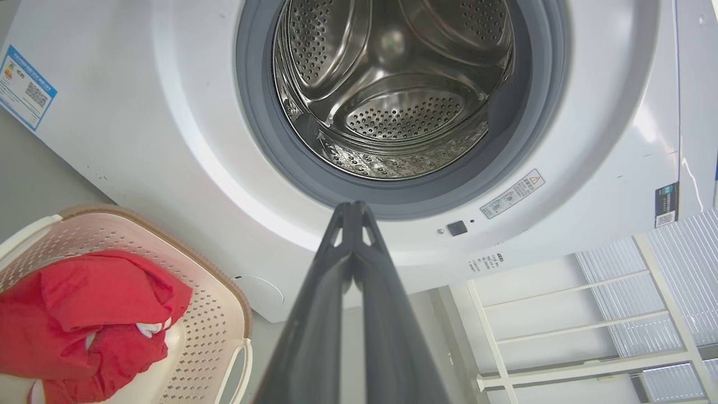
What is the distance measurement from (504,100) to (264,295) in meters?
0.52

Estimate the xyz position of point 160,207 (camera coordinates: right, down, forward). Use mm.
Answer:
(-305, 18, 420)

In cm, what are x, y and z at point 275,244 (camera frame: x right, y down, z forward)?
(-12.8, 7.8, 43.4)

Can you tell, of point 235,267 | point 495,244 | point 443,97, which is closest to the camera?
point 495,244

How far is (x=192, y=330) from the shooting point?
17.99 inches

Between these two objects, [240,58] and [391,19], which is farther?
[391,19]

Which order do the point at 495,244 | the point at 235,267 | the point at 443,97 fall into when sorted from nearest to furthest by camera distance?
the point at 495,244, the point at 235,267, the point at 443,97

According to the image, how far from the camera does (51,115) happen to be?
34.4 cm

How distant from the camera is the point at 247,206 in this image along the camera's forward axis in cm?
40.1

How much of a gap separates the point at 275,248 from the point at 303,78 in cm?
44.1

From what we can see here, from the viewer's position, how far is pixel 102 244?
0.36 m

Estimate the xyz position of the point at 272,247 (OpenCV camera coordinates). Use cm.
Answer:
(-13.4, 8.3, 43.9)

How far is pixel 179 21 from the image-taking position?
0.28m

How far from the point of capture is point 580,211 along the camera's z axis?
32.7cm

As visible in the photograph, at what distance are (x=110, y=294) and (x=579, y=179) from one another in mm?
544

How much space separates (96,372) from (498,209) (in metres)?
0.54

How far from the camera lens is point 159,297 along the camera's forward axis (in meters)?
0.33

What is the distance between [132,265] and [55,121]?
22.5cm

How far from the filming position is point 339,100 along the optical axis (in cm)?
70.2

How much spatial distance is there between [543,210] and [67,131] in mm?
639

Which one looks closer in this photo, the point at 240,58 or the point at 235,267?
the point at 240,58

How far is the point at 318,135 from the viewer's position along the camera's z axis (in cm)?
69.4
